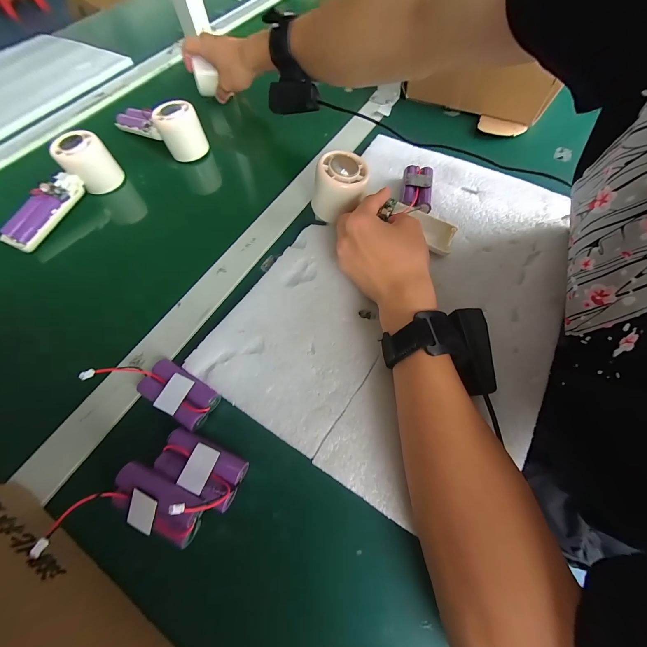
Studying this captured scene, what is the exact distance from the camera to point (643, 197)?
0.592 feet

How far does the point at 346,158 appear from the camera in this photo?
0.29 meters

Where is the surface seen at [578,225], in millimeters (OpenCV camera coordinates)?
(207, -80, 224)

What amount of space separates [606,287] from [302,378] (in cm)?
25.1

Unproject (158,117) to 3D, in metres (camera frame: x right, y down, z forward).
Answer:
(-0.217, -0.269, 0.361)

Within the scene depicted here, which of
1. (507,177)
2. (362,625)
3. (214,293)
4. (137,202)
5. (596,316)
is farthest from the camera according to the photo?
(137,202)

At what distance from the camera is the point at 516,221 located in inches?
12.59

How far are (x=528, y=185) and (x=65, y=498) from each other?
572 millimetres

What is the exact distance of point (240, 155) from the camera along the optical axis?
53.6 centimetres

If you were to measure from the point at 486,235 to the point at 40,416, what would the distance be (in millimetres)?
795

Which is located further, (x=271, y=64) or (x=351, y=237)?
(x=271, y=64)

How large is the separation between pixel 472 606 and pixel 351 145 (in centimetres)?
49.9

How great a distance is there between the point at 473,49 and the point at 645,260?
0.21 metres

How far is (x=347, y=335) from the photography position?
266 millimetres

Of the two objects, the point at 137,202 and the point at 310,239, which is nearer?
the point at 310,239

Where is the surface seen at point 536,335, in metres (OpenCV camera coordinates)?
(0.196, 0.011, 0.254)

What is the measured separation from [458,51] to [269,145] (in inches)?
14.39

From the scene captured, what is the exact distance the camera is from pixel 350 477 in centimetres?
21.2

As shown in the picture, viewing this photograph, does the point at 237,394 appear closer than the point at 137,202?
Yes

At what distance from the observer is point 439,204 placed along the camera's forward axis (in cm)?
33.3

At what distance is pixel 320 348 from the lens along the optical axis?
0.853ft

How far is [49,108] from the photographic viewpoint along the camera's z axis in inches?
18.49

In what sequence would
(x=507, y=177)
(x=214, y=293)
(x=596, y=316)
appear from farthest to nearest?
(x=507, y=177), (x=214, y=293), (x=596, y=316)
